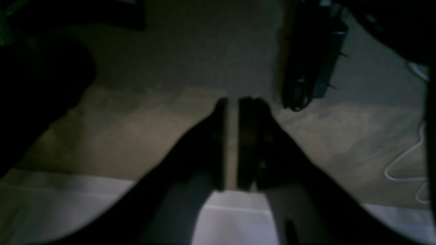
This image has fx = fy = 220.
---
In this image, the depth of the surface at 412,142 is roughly 28 in.
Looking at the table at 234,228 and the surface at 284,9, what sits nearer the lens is the surface at 284,9.
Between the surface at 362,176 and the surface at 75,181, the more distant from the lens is the surface at 75,181.
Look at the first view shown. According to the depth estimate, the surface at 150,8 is 22 in from the camera.
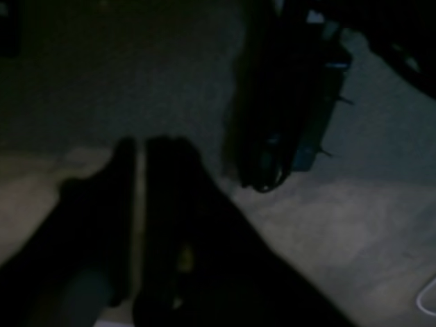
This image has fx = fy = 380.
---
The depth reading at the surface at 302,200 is 30 in.
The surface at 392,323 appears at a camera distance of 41 in.
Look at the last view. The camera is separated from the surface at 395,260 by 35 in.
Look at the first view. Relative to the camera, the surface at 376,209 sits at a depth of 40 in.
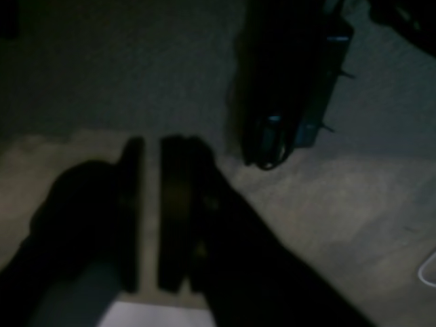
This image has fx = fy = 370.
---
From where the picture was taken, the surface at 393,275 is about 38 in away.
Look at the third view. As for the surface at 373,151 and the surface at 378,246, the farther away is the surface at 378,246.
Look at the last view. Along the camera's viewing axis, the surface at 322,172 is 30 in out.
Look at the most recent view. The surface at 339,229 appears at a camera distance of 34 in.
